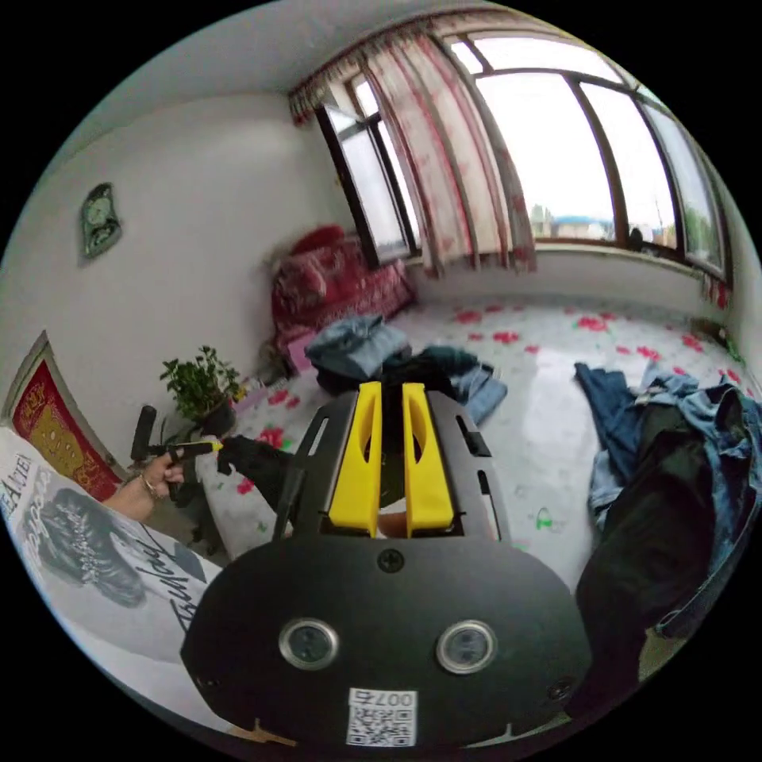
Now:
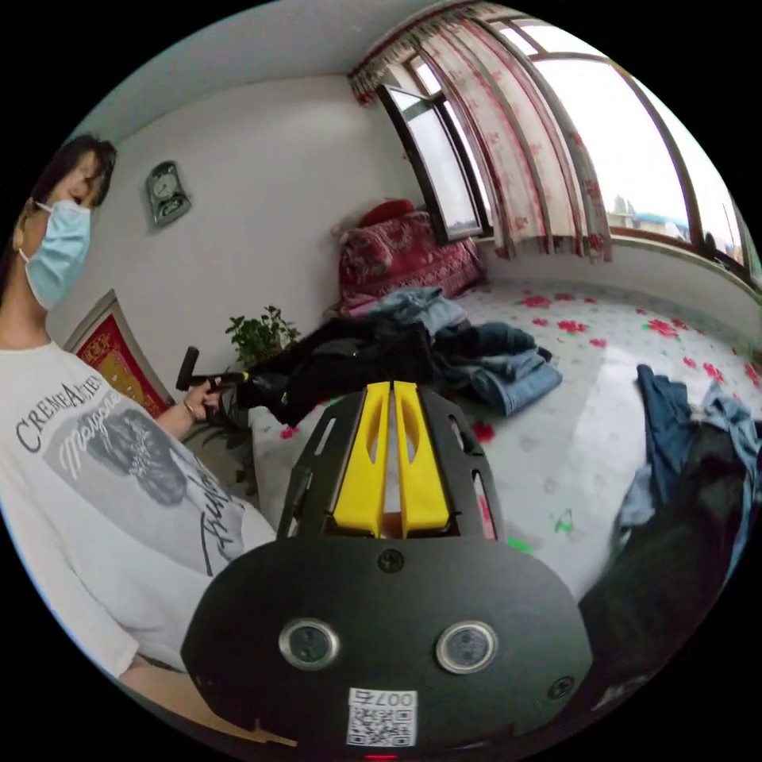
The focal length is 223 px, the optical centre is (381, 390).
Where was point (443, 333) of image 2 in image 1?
[390, 362]
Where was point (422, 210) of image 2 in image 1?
[353, 235]
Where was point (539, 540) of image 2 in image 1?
[525, 540]
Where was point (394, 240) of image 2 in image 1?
[327, 267]
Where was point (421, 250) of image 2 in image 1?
[354, 276]
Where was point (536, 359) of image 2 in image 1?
[483, 376]
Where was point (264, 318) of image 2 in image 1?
[199, 360]
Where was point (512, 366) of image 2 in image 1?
[464, 386]
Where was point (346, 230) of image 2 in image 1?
[278, 259]
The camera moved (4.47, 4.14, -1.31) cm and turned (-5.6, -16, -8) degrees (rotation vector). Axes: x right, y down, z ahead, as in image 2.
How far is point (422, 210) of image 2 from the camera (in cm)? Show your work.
Match in image 1: (353, 235)
Lens distortion: too large to triangulate
Estimated depth ≈ 125.0 cm
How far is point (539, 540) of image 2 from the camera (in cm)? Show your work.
Match in image 1: (525, 540)
Lens distortion: too large to triangulate
Estimated depth ≈ 28.6 cm
